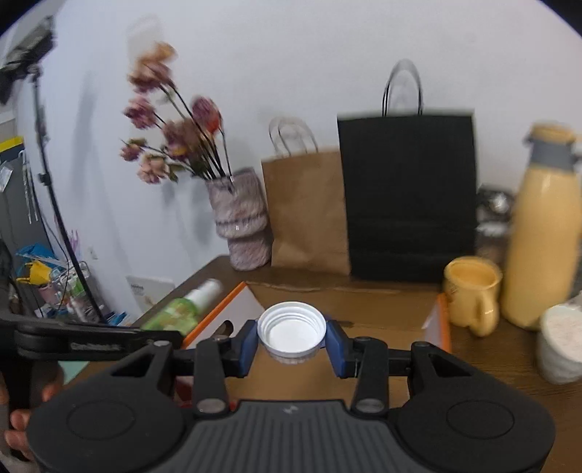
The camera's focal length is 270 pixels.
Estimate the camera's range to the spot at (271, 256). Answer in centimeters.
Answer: Depth: 68.2 cm.
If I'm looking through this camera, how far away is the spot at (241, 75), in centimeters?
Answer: Roughly 54.8 cm.
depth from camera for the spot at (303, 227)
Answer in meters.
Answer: 0.600 m, roughly.
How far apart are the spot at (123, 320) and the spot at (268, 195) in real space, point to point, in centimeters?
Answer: The distance is about 139.5 cm.
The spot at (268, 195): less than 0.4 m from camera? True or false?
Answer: false
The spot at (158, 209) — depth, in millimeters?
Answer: It's 898 mm away.
